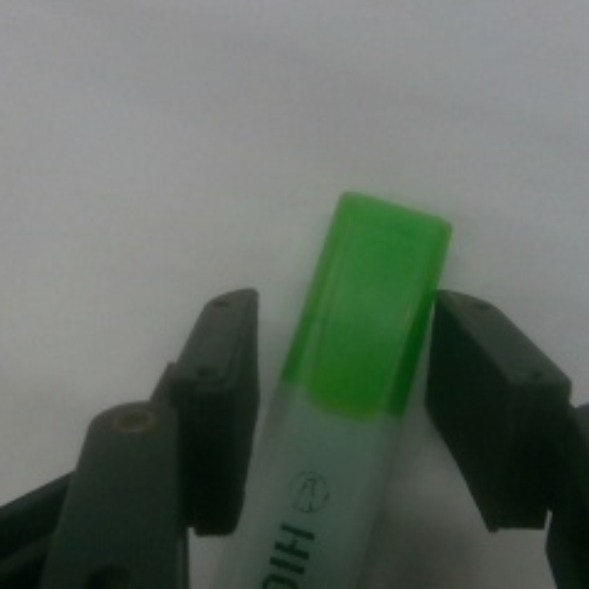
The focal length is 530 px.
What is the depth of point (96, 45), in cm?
12.5
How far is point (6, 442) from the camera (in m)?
0.109
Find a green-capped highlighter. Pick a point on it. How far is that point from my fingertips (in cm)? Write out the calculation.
Where the fingertips would meet: at (338, 335), depth ≈ 11.2 cm
Green-capped highlighter: at (325, 450), depth ≈ 9.3 cm
Forward = object depth - fingertip depth = 9.3 - 11.2 = -1.9 cm
Right of the fingertips ≈ -0.4 cm
Down from the fingertips ≈ 1.9 cm
Straight-line distance = √(forward² + right² + down²) = √((-1.9)² + (-0.4)² + 1.9²) = 2.7 cm
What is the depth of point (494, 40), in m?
0.125
